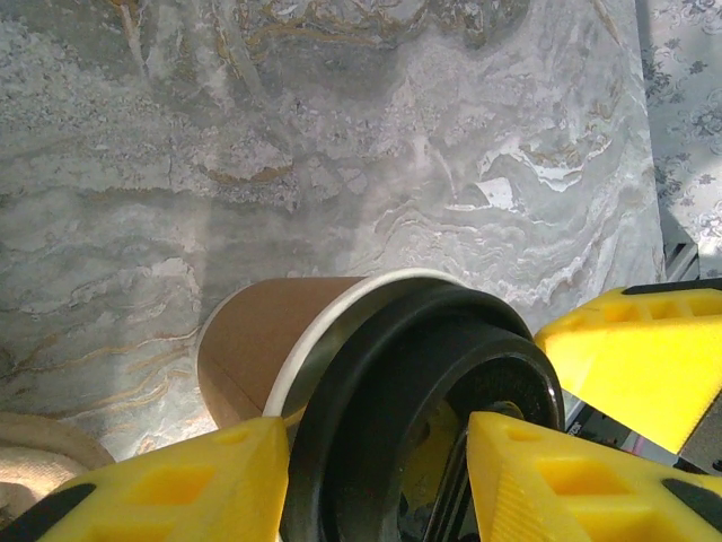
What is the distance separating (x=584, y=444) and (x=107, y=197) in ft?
0.516

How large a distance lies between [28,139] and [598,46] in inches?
14.56

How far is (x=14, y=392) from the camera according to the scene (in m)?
0.140

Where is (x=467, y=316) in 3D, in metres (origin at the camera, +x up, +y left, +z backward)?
(-0.011, -0.025, -0.108)

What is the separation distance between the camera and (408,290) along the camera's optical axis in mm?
106

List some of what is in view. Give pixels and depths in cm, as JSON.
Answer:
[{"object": "tan paper cup", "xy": [254, 340], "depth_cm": 12.9}, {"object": "black lid", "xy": [429, 385], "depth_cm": 8.5}]

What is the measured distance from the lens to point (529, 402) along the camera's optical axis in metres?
0.113

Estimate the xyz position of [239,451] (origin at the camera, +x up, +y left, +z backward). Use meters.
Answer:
(-0.030, 0.021, -0.074)

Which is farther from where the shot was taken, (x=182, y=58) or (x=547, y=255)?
(x=547, y=255)

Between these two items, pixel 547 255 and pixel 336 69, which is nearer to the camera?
pixel 336 69

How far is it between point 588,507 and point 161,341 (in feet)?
0.499

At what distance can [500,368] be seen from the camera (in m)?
0.104

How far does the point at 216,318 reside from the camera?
0.169 m

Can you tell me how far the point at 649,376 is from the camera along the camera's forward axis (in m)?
0.141

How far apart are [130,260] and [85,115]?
5.0 centimetres

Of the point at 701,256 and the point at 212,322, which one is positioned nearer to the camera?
the point at 212,322

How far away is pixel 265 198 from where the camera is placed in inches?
7.31

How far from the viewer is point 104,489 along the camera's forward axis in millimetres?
62
